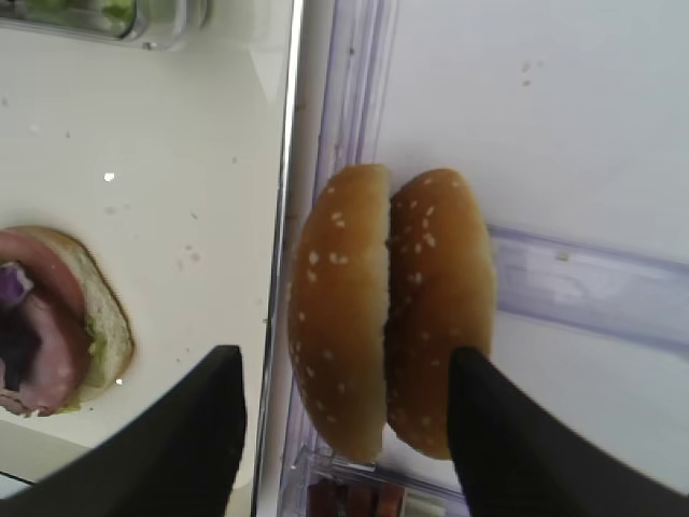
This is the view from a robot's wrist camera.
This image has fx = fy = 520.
- Taking 9 centimetres as the threshold, is pixel [299, 218] beyond it from the camera?
- Yep.
- For the log: distance between pixel [627, 213] and pixel [150, 52]? Round it.
- 19 centimetres.
- what is distance of pixel [627, 213] to the camera
Round it.
- 19 centimetres.
- How far do you reckon pixel [47, 229] is from pixel [86, 415]? Round it.
- 11 centimetres.
- Distance from camera to pixel [86, 415]: does it exceed 60 centimetres?
- Nope.
- How far is pixel [198, 240] from pixel [299, 218]? Round it.
- 5 centimetres.
